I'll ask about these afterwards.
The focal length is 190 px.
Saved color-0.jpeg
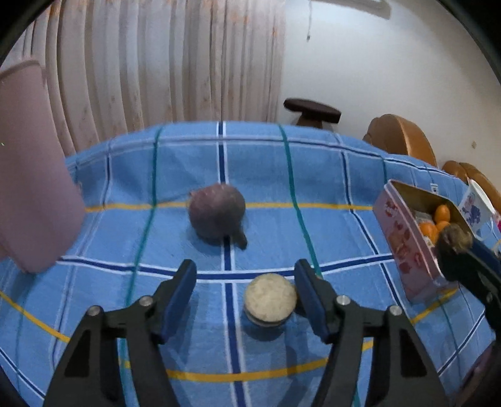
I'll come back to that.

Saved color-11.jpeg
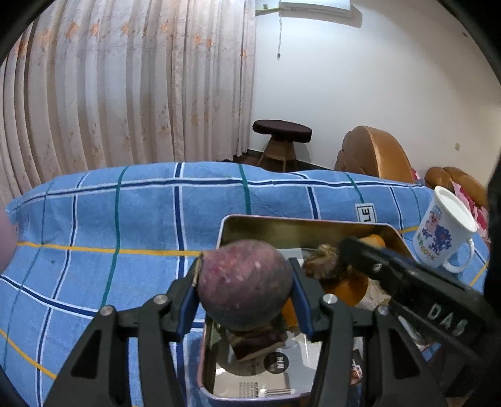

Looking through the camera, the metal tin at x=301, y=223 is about 18.1 cm away.
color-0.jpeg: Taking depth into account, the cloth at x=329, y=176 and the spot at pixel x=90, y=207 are 30.9 cm apart.
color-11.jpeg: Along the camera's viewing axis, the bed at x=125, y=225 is 18.8 cm out.
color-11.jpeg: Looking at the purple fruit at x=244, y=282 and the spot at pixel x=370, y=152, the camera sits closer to the purple fruit at x=244, y=282.
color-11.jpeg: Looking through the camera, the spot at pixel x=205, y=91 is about 133.4 cm away.
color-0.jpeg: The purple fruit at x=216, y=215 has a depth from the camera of 14.9 cm.
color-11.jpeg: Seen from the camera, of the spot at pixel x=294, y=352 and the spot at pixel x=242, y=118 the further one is the spot at pixel x=242, y=118.
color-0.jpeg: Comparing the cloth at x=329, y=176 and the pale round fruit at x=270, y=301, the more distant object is the cloth.
